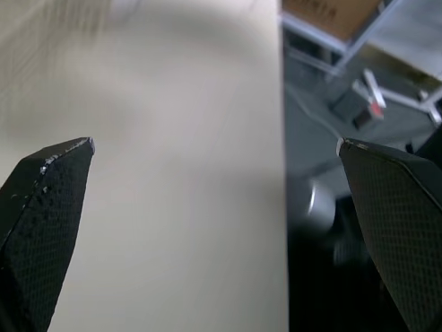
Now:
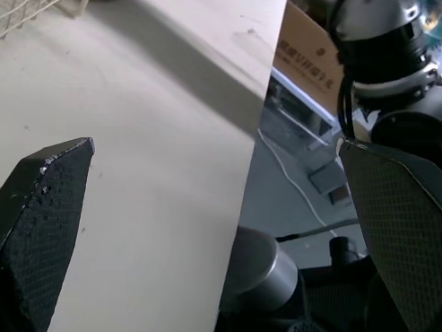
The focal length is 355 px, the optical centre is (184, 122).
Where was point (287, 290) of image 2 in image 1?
[328, 218]
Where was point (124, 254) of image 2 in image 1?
[205, 221]
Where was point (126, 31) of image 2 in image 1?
[152, 44]
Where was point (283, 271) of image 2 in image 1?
[323, 203]
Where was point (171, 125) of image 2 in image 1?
[209, 115]
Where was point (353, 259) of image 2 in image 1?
hidden
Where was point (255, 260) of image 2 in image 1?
[297, 201]
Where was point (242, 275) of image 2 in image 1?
[289, 214]
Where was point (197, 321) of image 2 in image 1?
[267, 255]
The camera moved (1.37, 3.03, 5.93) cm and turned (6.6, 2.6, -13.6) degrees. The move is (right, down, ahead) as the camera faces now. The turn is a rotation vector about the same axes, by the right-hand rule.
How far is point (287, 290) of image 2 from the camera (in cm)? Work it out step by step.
Match in image 1: (328, 218)
Lens distortion: small
Without the rotation = (328, 218) rotated by (-6.6, -2.6, 13.6) degrees = (284, 292)
Shift in x = 284 - 287 = -3 px, too small to triangulate
Depth ≈ 36.3 cm
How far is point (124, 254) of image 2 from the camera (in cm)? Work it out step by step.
Match in image 1: (205, 221)
Lens distortion: small
Without the rotation = (205, 221) rotated by (-6.6, -2.6, 13.6) degrees = (160, 267)
Shift in x = 160 - 124 = 36 px
Pixels from centre = 160 - 184 = -24 px
Depth = (focal length · move right - pixels from centre · move ahead) / shift = (355 · 1.37 - (-24) · 5.93) / 36 = (486.35 - (-142.32)) / 36 = 628.67 / 36 = 17.5 cm
